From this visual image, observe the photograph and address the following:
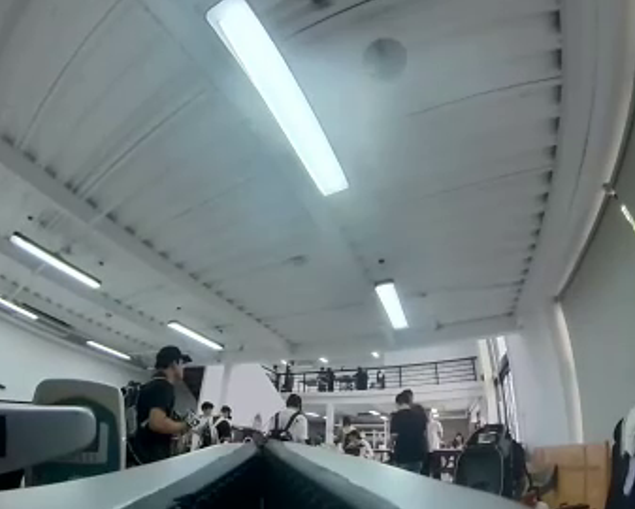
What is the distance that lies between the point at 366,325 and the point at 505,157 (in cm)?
324.2

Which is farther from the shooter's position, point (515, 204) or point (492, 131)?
point (515, 204)

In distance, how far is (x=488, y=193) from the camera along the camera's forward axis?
2.465 metres

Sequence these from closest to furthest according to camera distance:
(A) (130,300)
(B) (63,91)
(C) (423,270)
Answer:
(B) (63,91), (C) (423,270), (A) (130,300)

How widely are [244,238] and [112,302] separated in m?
3.037

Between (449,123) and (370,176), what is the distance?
2.369ft

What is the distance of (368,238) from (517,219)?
1532 mm

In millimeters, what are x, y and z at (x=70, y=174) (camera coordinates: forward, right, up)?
(2103, -2300, 872)

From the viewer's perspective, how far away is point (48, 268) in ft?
10.281

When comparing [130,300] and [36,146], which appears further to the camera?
[130,300]

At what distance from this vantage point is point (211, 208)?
2.618 meters

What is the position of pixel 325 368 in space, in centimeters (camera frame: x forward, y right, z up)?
(574.0, 21.2, -239.4)

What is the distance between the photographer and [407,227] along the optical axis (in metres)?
2.850

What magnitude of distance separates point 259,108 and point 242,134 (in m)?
0.323

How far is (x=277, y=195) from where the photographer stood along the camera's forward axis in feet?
8.285

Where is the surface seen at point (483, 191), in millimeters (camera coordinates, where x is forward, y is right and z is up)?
(2453, 1474, 582)

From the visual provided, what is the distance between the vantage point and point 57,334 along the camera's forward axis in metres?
4.091

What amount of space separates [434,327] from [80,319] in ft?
21.503

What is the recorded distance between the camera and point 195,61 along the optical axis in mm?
1569

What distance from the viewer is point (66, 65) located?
1374 mm

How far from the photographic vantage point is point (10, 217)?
94.36 inches

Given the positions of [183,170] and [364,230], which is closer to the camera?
[183,170]

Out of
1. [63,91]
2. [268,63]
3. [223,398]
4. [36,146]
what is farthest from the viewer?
[223,398]
